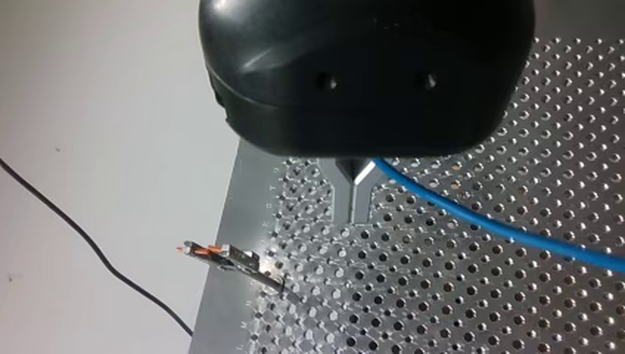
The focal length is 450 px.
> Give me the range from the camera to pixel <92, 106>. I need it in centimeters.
The depth is 56.2 cm.
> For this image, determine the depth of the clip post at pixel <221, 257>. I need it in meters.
0.307 m, roughly.
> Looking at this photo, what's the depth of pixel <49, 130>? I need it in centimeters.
Estimated at 56.3 cm.
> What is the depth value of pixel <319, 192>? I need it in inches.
Roughly 18.0 in from the viewpoint.
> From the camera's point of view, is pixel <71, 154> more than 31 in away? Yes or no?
No
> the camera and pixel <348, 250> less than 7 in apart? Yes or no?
No
